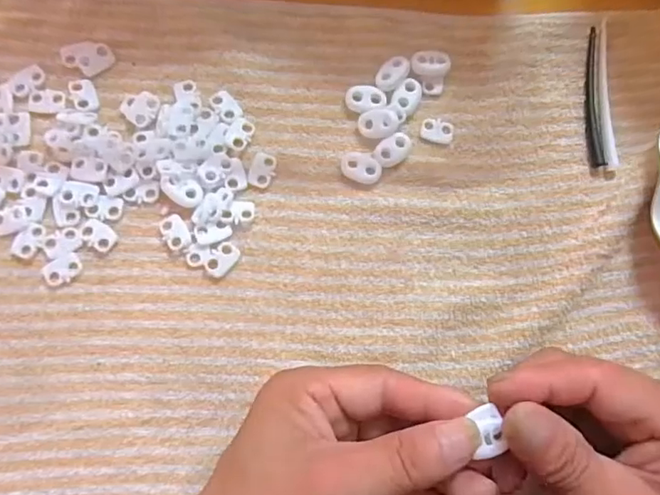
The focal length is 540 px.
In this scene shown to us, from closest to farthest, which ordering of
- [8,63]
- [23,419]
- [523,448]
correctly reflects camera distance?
[523,448], [23,419], [8,63]

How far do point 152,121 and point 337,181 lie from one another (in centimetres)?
10.2

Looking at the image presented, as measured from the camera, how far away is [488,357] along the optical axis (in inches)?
11.05

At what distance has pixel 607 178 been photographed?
0.989ft

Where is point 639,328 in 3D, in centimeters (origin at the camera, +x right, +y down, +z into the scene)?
(17.0, 4.5, 28.8)

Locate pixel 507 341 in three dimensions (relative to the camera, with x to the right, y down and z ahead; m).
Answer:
(0.094, 0.050, 0.282)

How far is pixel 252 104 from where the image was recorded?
29.9 centimetres

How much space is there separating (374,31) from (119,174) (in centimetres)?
16.0

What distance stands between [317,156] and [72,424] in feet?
0.596

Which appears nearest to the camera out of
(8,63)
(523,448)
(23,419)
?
(523,448)

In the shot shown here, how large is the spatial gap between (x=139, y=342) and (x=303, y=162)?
0.125m

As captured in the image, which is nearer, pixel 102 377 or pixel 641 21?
pixel 102 377

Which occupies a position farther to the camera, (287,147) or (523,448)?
(287,147)

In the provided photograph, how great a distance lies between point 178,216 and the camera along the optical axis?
28.7 cm

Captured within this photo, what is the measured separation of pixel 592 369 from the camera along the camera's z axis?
0.209m

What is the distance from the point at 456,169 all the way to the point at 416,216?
36 mm

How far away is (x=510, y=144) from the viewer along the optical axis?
30.1 centimetres

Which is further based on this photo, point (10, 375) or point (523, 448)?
point (10, 375)

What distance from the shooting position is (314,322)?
11.21 inches

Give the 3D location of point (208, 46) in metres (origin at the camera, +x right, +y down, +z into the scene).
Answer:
(-0.066, -0.109, 0.300)

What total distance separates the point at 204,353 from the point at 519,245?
6.97 inches

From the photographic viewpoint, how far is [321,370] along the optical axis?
0.746 feet

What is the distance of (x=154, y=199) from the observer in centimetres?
29.0
